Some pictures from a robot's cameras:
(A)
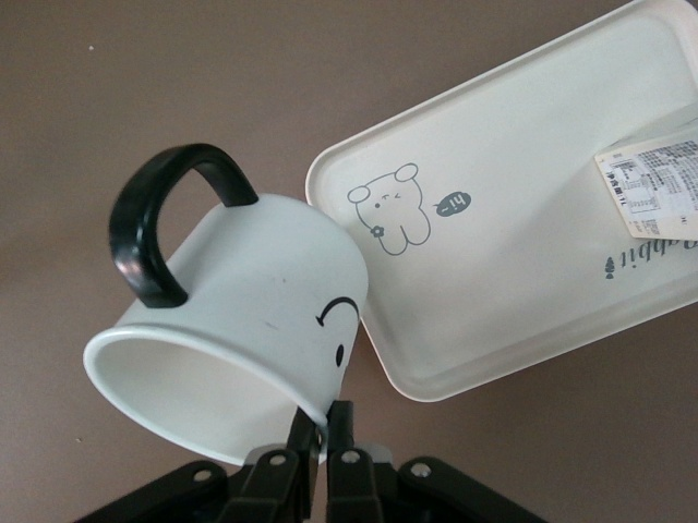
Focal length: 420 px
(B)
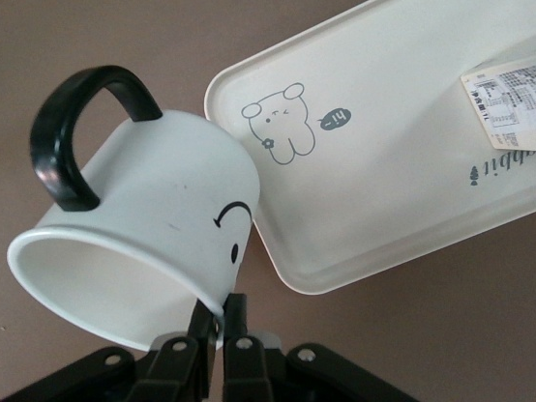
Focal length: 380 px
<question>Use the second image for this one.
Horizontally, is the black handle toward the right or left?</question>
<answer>Left</answer>
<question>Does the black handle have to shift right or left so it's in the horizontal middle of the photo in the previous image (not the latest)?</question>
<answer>Right</answer>
